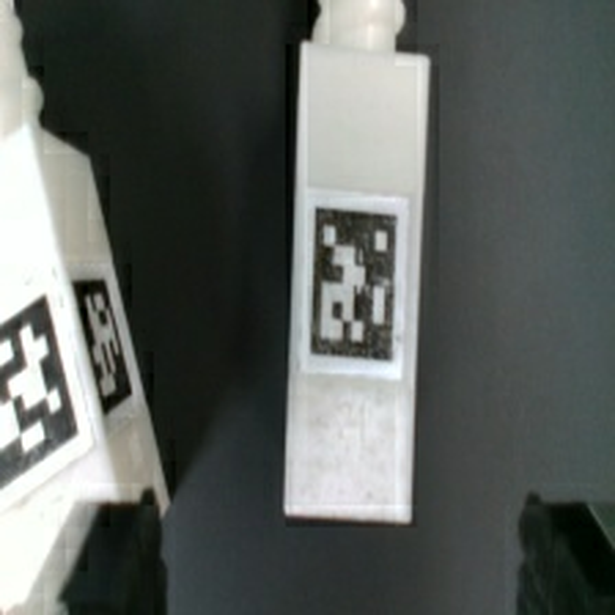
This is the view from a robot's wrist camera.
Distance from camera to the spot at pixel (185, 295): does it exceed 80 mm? Yep.
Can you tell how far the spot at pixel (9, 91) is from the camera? Approximately 102 mm.
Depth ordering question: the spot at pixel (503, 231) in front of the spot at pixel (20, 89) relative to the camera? Nope.
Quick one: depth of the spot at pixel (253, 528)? Approximately 130 mm.
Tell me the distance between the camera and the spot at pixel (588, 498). Approximately 135 mm.
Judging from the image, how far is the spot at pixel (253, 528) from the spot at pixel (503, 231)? Approximately 91 mm.
